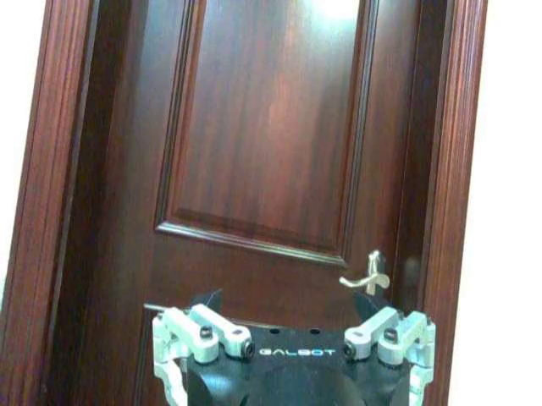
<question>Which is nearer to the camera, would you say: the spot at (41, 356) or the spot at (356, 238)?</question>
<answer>the spot at (41, 356)</answer>
